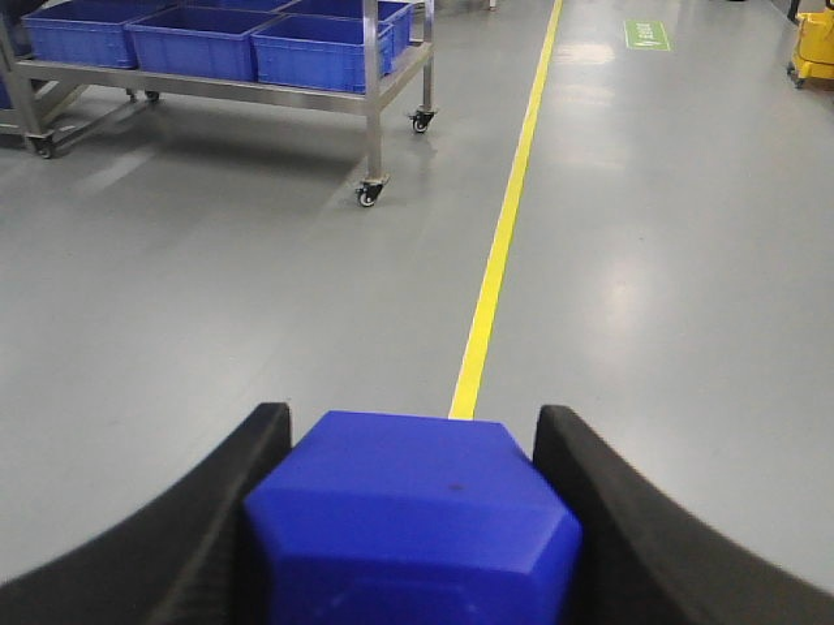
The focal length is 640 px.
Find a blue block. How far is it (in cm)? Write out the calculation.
Pixel: (392, 520)
Edge pixels: (249, 518), (575, 518)
Size in pixels = 575 − 249 = 326 px
Physical size ≈ 4.4 cm
Depth = focal length × physical size / size in pixels = 640 × 4.4 / 326 = 8.6 cm
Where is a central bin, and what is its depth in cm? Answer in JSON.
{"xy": [186, 39], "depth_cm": 220.5}
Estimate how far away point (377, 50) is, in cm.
201.3
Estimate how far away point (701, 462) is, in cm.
139.5
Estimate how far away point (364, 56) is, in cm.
208.9
